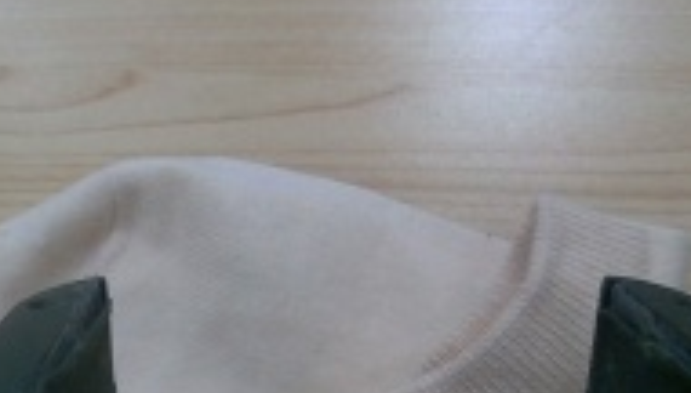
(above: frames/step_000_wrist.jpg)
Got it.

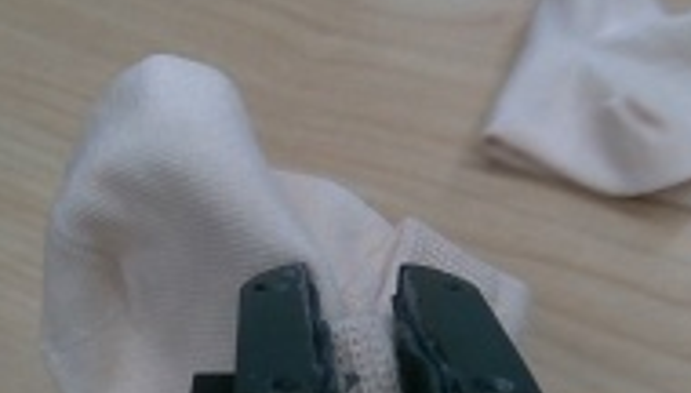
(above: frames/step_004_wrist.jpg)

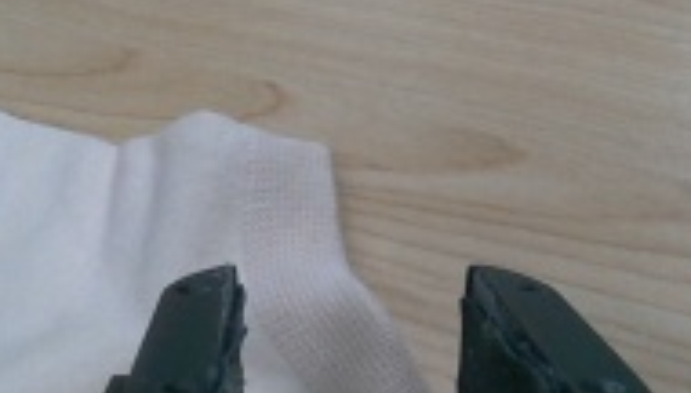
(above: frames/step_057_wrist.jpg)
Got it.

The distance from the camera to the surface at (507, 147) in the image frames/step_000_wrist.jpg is 6.8 in.
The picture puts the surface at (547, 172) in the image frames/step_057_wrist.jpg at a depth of 5.9 in.
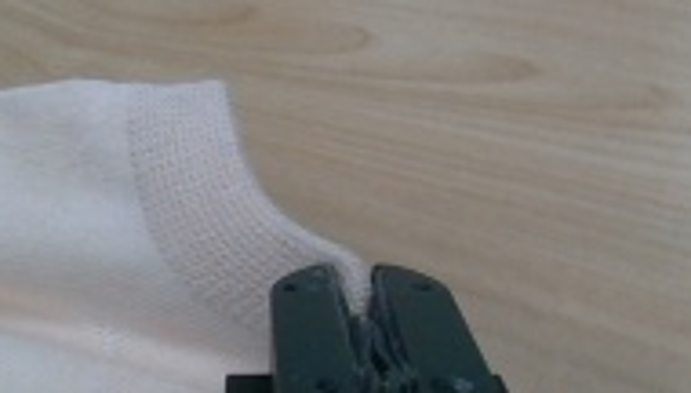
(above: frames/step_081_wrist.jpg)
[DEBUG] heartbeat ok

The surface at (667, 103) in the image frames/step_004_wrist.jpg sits 8.7 in from the camera.
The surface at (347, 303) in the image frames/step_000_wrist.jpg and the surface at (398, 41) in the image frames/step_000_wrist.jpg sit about 3.0 in from each other.
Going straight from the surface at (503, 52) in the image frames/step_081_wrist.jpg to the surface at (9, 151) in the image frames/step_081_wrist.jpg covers 6.0 in.
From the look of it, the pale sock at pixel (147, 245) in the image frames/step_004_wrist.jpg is 3.9 in from the camera.
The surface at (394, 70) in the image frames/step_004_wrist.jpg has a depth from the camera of 10.5 in.
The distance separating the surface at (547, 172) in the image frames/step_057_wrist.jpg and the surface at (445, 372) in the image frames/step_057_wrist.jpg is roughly 1.8 in.
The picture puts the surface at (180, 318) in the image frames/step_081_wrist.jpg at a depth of 3.7 in.
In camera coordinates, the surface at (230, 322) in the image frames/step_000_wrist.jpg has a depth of 5.7 in.
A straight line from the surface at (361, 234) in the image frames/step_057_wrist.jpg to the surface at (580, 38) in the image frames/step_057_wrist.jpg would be 2.5 in long.
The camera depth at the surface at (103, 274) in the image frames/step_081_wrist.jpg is 3.7 in.
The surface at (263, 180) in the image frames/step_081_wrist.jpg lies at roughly 8.3 in from the camera.
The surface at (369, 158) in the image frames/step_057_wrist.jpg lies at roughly 6.2 in from the camera.
